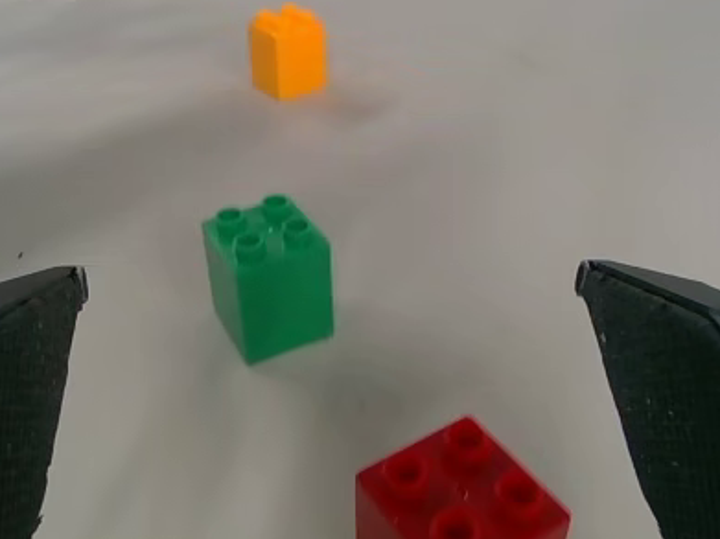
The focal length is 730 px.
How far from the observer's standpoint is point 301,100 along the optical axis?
15.03 inches

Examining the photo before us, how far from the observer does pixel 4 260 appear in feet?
0.881

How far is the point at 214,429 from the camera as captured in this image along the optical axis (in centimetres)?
20.4

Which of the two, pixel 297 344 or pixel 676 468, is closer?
pixel 676 468

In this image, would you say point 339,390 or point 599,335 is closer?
point 599,335

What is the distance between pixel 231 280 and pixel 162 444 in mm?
49

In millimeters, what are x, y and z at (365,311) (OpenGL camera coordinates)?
(2, -14, -244)

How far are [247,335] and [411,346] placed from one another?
52 millimetres

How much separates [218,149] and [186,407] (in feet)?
0.527

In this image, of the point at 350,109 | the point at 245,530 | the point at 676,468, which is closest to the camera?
the point at 676,468

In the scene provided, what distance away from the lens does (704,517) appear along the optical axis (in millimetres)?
77

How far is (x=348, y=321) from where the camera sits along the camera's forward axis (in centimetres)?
24.0

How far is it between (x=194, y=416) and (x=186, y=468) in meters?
0.019

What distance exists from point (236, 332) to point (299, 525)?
63 mm

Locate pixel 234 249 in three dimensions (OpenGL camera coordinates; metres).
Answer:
(-0.035, 0.006, -0.200)

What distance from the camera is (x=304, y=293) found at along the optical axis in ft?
0.706

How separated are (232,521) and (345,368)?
0.061 meters

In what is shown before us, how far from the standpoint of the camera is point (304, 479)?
0.190m

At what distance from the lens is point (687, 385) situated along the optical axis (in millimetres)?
81

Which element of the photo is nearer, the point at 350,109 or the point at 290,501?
the point at 290,501

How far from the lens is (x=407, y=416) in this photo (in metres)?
0.208

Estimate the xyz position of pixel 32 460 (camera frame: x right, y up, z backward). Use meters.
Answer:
(-0.037, -0.022, -0.080)

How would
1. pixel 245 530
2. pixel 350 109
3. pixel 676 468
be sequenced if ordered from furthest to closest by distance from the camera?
pixel 350 109 > pixel 245 530 > pixel 676 468
